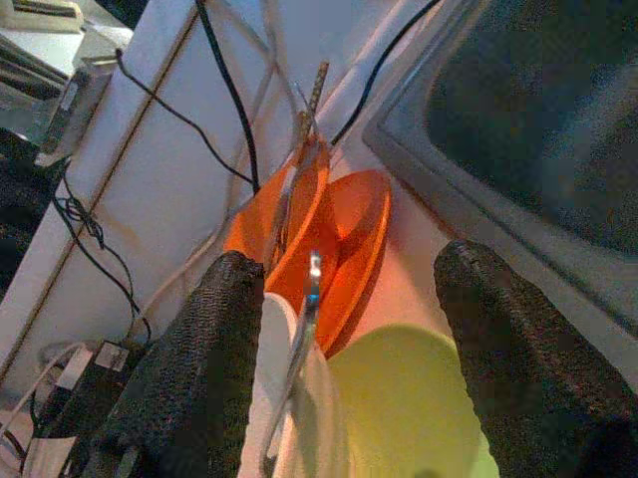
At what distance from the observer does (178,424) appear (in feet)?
0.188

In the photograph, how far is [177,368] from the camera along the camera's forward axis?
0.063m

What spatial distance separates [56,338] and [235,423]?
1.991 feet

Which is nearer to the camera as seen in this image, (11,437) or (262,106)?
(262,106)

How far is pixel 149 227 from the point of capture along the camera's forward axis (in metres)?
0.479

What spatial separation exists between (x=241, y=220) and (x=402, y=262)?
0.644 ft

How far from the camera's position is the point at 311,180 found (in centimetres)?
29.7

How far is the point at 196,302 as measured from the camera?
78 mm

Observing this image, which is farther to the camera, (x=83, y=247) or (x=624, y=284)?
(x=83, y=247)

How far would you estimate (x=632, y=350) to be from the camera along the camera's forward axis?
0.115 m

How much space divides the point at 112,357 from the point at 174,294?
109mm

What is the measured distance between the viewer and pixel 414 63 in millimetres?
385

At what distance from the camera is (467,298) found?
8.7 cm

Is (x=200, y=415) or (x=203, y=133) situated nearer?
(x=200, y=415)

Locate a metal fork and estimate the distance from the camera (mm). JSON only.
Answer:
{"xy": [308, 320], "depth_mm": 103}

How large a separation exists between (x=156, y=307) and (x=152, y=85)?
0.284 meters

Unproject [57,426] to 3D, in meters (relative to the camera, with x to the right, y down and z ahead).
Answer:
(-0.313, 0.220, 0.471)

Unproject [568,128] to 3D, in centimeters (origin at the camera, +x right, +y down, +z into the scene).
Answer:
(22.6, -10.3, 36.2)
